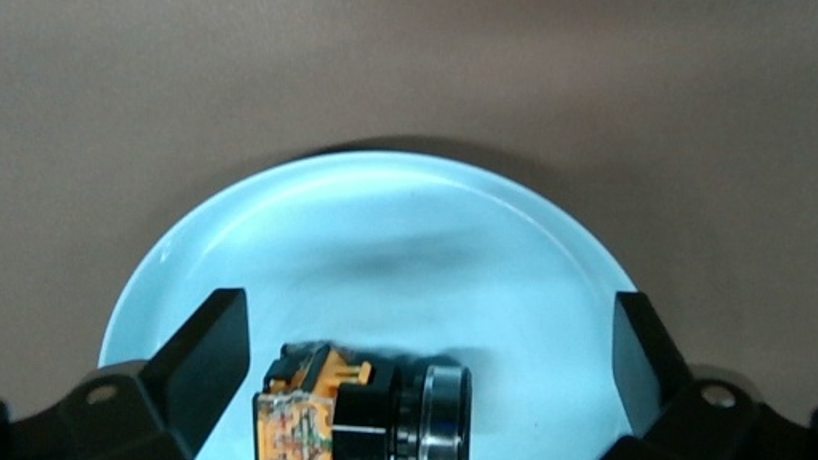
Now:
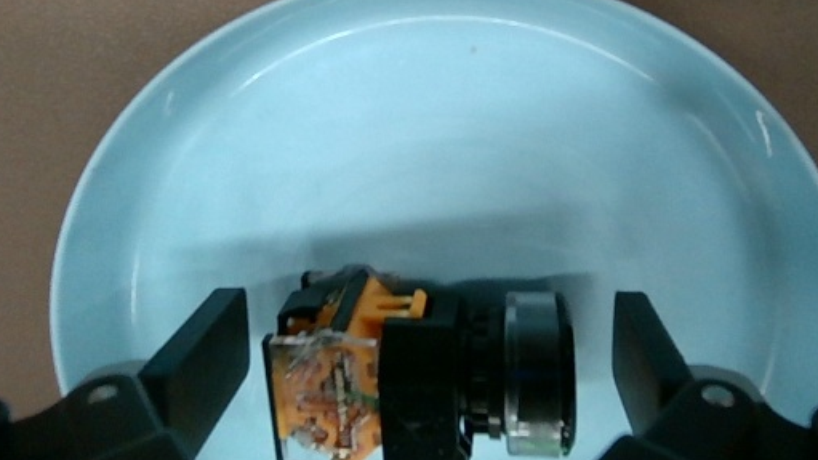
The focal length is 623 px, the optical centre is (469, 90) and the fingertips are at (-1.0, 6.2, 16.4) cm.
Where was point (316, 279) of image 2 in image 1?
[291, 350]
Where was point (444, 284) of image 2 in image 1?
[385, 356]
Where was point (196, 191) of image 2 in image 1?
[207, 281]
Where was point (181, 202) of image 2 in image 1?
[196, 290]
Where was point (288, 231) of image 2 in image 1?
[273, 314]
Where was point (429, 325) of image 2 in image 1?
[370, 390]
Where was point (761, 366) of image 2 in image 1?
[606, 430]
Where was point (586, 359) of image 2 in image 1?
[480, 417]
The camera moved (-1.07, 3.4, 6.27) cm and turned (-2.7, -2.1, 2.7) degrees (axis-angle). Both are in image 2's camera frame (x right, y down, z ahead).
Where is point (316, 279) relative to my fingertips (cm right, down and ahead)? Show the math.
In image 1: (291, 350)
Lens distortion: small
Without the rotation = (291, 350) rotated by (2.7, 2.1, -2.7) degrees = (330, 321)
Parallax in y = 321 - 279 = 42 px
Pixels from centre = 321 - 90 = 231 px
Depth = (focal length * move down - pixels from centre * move ahead) / parallax = (623 * 3.4 - 231 * 6.27) / 42 = (2118.2 - 1448.37) / 42 = 669.83 / 42 = 15.9 cm
Right of the camera = (x - centre x) * depth / focal length = (316 - 469) * 15.9 / 623 = -3.9 cm
Down from the camera = (y - centre y) * depth / focal length = (279 - 90) * 15.9 / 623 = 4.8 cm
From the fingertips = (right, down, depth) - fingertips = (-3.9, 4.8, 15.9) - (-1.0, 6.2, 16.4) = (-2.9, -1.4, -0.5) cm
Between the fingers? maybe
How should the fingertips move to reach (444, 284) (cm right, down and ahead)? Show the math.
In image 1: (385, 356)
Lens distortion: small
Without the rotation = (385, 356) rotated by (2.7, 2.1, -2.7) degrees = (421, 324)
Parallax in y = 324 - 284 = 40 px
Pixels from centre = 324 - 90 = 234 px
Depth = (focal length * move down - pixels from centre * move ahead) / parallax = (623 * 3.4 - 234 * 6.27) / 40 = (2118.2 - 1467.18) / 40 = 651.02 / 40 = 16.3 cm
Right of the camera = (x - centre x) * depth / focal length = (444 - 469) * 16.3 / 623 = -0.7 cm
Down from the camera = (y - centre y) * depth / focal length = (284 - 90) * 16.3 / 623 = 5.1 cm
From the fingertips = (right, down, depth) - fingertips = (-0.7, 5.1, 16.3) - (-1.0, 6.2, 16.4) = (0.3, -1.1, -0.1) cm
Between the fingers? maybe
